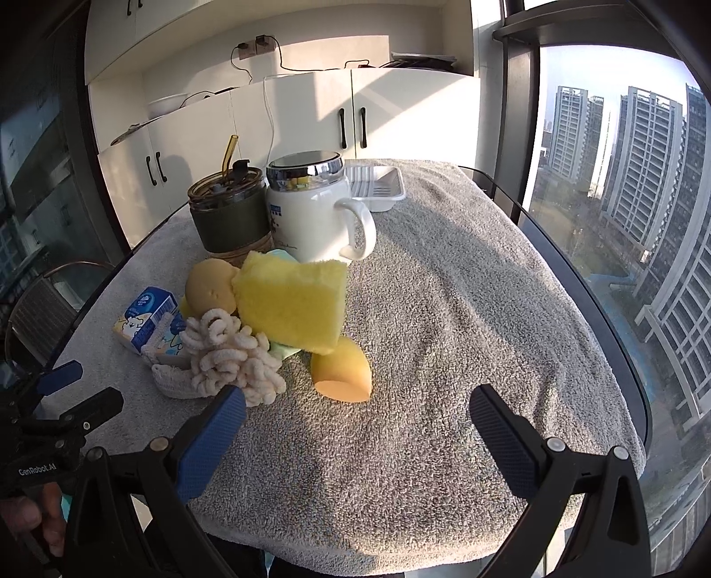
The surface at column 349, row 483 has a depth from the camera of 0.141 m.
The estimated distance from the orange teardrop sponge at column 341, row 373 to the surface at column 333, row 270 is 0.062 m.
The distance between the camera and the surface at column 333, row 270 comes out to 0.144 m.
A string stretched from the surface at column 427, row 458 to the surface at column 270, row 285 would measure 0.142 m.
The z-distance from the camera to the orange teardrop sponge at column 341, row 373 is 0.161 m.
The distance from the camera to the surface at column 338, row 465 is 0.150 m.
